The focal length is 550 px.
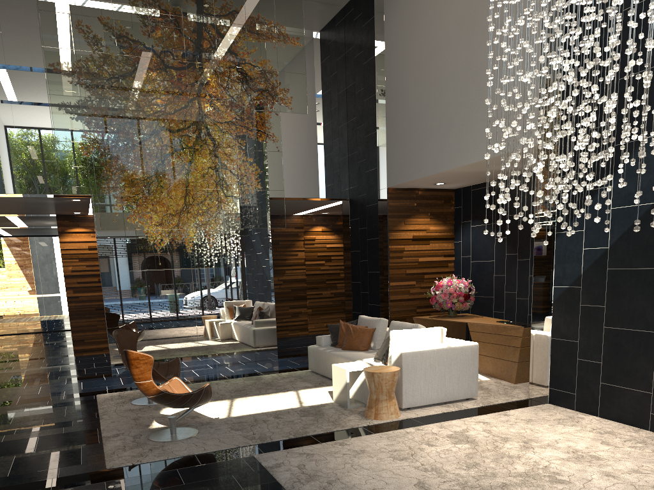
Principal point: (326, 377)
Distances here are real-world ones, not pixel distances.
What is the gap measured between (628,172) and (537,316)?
1710 mm

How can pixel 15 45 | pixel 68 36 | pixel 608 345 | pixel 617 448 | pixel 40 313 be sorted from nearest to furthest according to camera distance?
1. pixel 617 448
2. pixel 608 345
3. pixel 68 36
4. pixel 15 45
5. pixel 40 313

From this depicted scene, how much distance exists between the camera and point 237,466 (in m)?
4.60

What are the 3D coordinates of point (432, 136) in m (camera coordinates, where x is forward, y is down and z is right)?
(7.53, -3.30, 1.45)

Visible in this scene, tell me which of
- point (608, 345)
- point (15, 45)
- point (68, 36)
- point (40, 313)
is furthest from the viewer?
point (40, 313)

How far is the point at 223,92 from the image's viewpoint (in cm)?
796

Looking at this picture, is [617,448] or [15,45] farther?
[15,45]

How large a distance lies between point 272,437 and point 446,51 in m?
5.47

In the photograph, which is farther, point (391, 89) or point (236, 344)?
point (236, 344)

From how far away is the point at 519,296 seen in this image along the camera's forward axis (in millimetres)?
8168

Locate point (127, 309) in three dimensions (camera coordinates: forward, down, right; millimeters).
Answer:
(8784, -1087, -3183)

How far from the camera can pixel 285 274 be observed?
41.9ft

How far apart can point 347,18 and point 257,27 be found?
2.13 m

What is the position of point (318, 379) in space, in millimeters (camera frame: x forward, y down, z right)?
(7937, 40, -124)

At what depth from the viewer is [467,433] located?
5.20 m

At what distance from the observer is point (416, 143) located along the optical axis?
789 cm

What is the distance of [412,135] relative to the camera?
26.1 ft

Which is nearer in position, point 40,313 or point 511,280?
point 511,280

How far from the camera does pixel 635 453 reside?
4509 mm

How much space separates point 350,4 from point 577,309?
22.5ft

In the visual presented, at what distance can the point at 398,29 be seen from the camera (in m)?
7.99

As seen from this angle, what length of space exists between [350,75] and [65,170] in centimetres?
504

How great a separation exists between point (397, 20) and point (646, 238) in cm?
534
